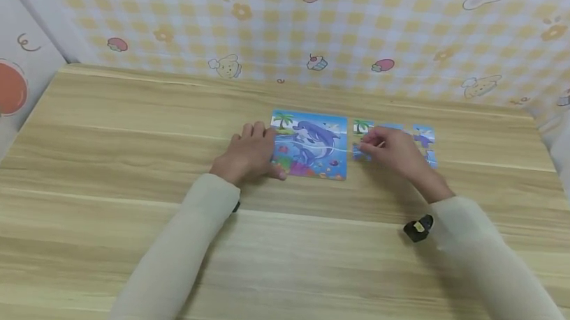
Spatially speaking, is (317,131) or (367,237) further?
(317,131)

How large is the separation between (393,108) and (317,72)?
0.591ft

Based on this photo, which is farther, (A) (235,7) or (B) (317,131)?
(B) (317,131)

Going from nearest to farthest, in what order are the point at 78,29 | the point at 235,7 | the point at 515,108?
the point at 235,7 → the point at 78,29 → the point at 515,108

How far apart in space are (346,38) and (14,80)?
59.5 centimetres

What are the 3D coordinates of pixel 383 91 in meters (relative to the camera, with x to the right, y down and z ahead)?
(0.204, -0.158, 0.670)

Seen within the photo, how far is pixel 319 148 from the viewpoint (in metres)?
0.605

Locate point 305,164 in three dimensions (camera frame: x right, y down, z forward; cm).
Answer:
(3.7, 0.8, 58.9)

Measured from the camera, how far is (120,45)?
59.5 cm

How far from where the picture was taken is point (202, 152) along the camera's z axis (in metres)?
0.580

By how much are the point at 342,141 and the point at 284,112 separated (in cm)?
13.1

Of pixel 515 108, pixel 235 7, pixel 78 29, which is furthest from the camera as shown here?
pixel 515 108

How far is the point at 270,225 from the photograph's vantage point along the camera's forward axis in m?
0.538

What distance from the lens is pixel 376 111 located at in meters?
0.665

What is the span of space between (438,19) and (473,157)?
0.975ft

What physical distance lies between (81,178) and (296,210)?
1.179 feet

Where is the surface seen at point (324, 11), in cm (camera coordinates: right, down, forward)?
(6.5, -26.8, 50.5)

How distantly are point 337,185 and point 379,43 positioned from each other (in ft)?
0.939

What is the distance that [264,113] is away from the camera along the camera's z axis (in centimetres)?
63.5

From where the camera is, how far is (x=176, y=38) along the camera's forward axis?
569 mm

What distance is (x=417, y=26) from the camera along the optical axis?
0.514m

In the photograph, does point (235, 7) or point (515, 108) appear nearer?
point (235, 7)

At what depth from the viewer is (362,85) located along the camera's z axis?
2.161ft
